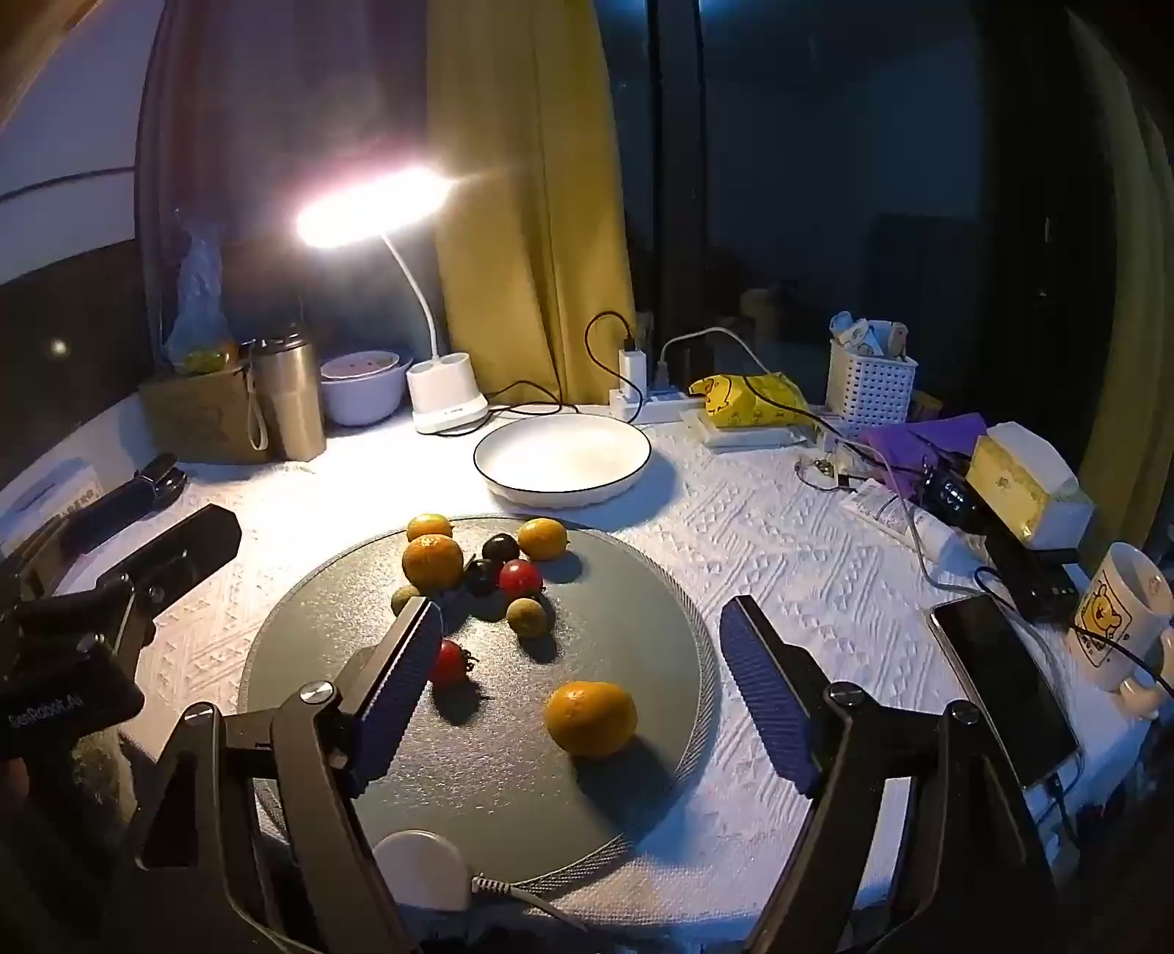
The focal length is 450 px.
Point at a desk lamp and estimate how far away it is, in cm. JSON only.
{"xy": [376, 207], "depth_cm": 37.9}
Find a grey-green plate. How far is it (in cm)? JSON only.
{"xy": [478, 773], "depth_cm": 19.1}
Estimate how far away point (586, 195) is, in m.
0.47
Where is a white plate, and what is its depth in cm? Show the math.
Pixel: (552, 461)
Endpoints: (477, 468), (651, 452)
Apparent span = sqrt((651 - 477)^2 + (468 - 452)^2) = 175 px
Real span: about 17.5 cm
Depth = focal length * real span / apparent span = 450 * 17.5 / 175 = 45.0 cm
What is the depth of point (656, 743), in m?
0.21
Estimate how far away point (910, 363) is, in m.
0.43
